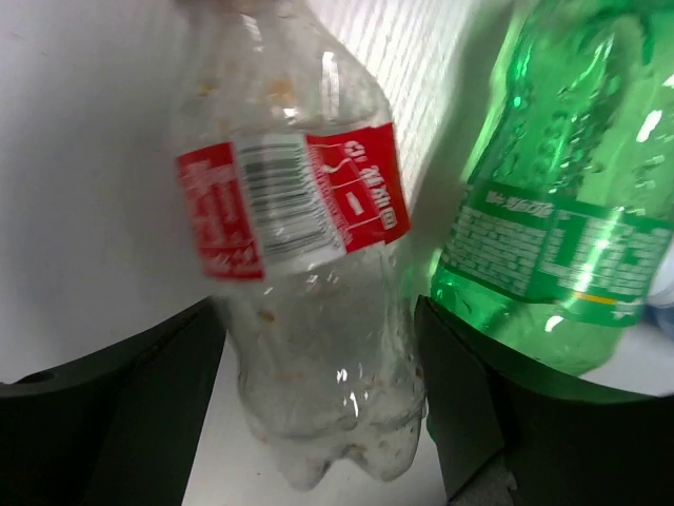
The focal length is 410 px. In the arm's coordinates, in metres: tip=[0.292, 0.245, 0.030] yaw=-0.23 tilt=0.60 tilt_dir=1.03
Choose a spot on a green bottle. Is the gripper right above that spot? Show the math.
Green bottle: pixel (560, 236)
Where the gripper would land: (319, 305)
Error right in the picture ~ 0.055 m
Error up in the picture ~ 0.036 m
Picture right, in the arm's axes = (cos(yaw), sin(yaw)) = (cos(-0.23), sin(-0.23)) = (0.974, -0.228)
Picture up, in the arm's axes = (-sin(yaw), cos(yaw)) = (0.228, 0.974)
Move = error right * picture right + error up * picture up = 0.055 * (0.974, -0.228) + 0.036 * (0.228, 0.974) = (0.062, 0.023) m
New position = tip + move = (0.292, 0.245) + (0.062, 0.023) = (0.354, 0.268) m
Distance to move = sqrt(0.062**2 + 0.023**2) = 0.066 m
Lined up (within 0.02 m)? 0.066 >= 0.02, so no
